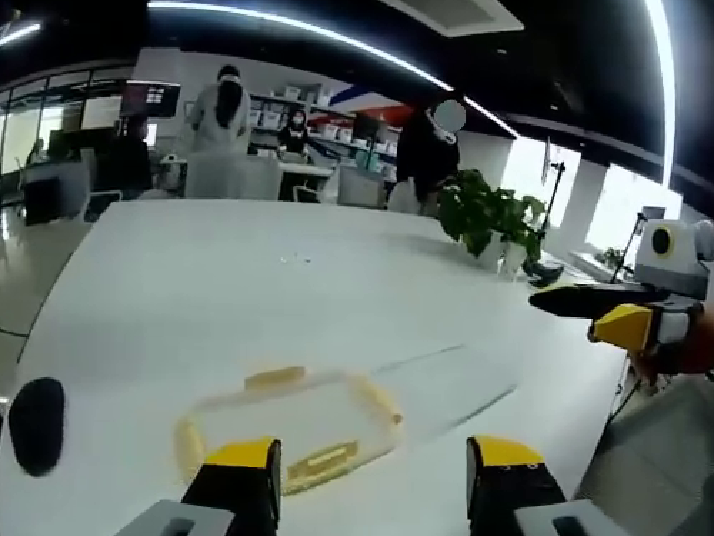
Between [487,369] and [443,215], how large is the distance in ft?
2.140

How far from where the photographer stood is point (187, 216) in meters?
0.752

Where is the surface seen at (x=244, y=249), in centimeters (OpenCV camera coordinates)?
(-23.7, -4.3, 60.9)

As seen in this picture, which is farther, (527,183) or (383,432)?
(527,183)

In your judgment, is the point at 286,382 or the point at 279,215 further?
the point at 279,215

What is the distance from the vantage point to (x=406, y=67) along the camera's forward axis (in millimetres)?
4545

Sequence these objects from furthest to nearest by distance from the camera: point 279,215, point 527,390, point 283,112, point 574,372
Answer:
point 283,112 → point 279,215 → point 574,372 → point 527,390

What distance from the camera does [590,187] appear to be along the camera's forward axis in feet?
14.239

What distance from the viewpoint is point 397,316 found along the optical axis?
0.481 m

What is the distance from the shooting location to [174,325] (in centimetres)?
32.8

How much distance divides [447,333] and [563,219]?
5867 millimetres

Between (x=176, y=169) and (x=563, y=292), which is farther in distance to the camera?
(x=176, y=169)

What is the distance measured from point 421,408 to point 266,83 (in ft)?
19.989

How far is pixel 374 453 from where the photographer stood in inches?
8.95

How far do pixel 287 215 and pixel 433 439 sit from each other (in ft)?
2.751

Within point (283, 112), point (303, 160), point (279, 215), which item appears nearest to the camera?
point (279, 215)

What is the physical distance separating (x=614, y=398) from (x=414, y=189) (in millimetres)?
1494

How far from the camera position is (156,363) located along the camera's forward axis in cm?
25.9

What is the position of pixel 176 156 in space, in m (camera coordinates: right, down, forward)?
(-1.765, -1.113, 2.416)

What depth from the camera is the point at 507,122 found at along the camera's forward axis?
532.8 centimetres

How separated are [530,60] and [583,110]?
146.0 centimetres

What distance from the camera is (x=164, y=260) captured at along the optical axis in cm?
48.0

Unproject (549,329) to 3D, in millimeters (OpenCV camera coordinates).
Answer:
(433, 131, 575)
